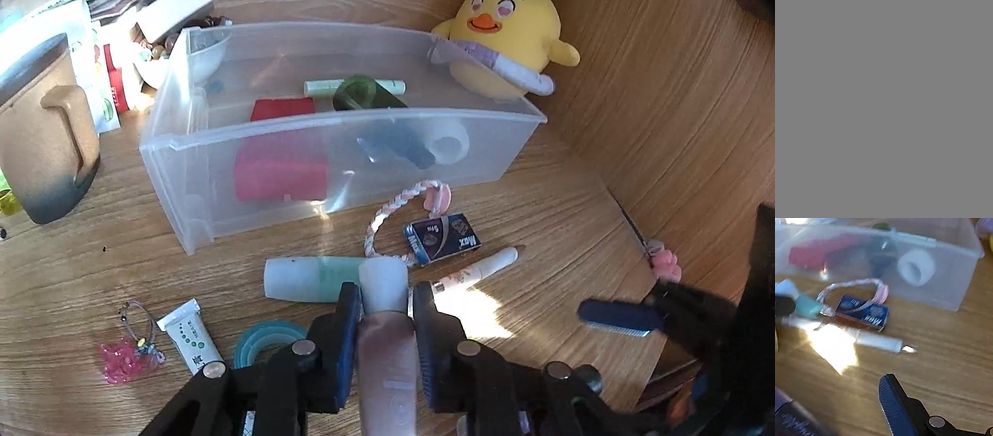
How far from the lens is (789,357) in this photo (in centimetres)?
17.6

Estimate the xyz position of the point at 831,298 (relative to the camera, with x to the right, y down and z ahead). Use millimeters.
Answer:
(-57, -31, 232)

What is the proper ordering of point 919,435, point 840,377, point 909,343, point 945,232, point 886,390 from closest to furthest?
point 919,435
point 886,390
point 840,377
point 909,343
point 945,232

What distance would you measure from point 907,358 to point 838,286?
0.387 feet

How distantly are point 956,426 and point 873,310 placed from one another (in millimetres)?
129

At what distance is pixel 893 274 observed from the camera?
0.725 feet

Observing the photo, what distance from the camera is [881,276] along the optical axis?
0.744 ft

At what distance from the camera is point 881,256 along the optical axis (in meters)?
0.207

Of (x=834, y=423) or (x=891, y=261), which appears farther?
(x=891, y=261)

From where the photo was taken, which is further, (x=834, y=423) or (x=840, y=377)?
(x=840, y=377)

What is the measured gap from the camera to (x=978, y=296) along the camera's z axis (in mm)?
259

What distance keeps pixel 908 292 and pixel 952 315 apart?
54mm

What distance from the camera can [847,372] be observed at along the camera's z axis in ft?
0.566

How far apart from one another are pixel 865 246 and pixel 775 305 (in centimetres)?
10.3

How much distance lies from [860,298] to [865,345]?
0.064 m

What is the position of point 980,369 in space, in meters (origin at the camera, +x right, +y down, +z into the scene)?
(0.091, 0.037, 0.186)

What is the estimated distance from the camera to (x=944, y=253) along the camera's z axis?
18.8 centimetres

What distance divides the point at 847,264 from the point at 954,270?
110 mm

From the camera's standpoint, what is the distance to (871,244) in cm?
19.9

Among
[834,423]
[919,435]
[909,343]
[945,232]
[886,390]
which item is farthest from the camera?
[945,232]

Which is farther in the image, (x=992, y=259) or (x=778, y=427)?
(x=992, y=259)

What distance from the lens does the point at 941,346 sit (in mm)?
201

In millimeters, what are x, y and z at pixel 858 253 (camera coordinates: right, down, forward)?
(-23, -73, 210)
